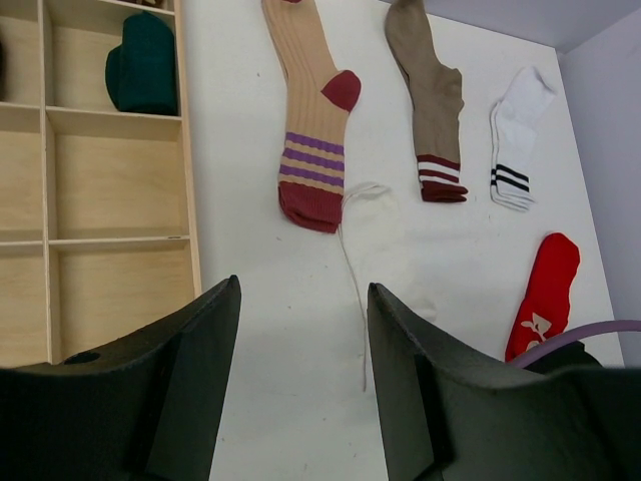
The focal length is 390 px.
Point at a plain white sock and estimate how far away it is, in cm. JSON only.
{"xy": [386, 252], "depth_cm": 49.1}
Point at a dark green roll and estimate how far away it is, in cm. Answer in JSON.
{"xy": [143, 75], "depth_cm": 34.8}
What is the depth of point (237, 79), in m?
0.443
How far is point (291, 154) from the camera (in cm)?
44.7
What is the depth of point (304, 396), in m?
0.415
